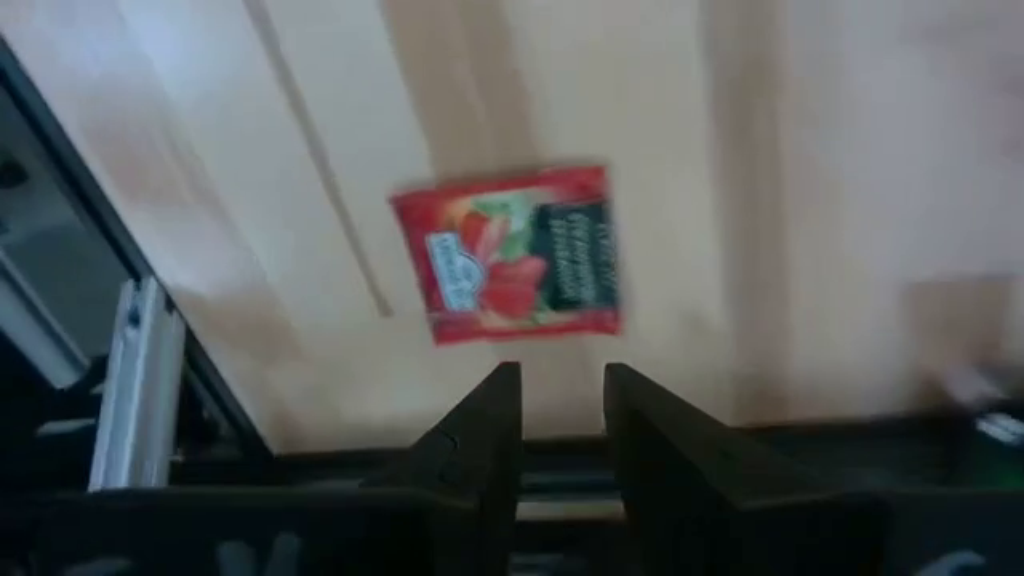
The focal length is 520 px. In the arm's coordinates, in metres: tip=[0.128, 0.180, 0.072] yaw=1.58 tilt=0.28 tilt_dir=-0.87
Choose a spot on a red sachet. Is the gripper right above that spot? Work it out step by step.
Red sachet: pixel (512, 253)
Spot straight below the gripper: (598, 225)
Offset right in the picture ≈ -0.029 m
Offset up in the picture ≈ -0.014 m
Picture right, in the arm's axes = (cos(yaw), sin(yaw)) = (cos(1.58), sin(1.58)) = (-0.009, 1.000)
Picture up, in the arm's axes = (-sin(yaw), cos(yaw)) = (-1.000, -0.009)
Move = offset right * picture right + offset up * picture up = -0.029 * (-0.009, 1.000) + (-0.014) * (-1.000, -0.009) = (0.014, -0.029) m
Target = tip + move = (0.128, 0.180) + (0.014, -0.029) = (0.142, 0.151) m
Distance to move = sqrt(0.014^2 + (-0.029)^2) = 0.032 m
Lined up (within 0.02 m)? 0.032 >= 0.02, so no
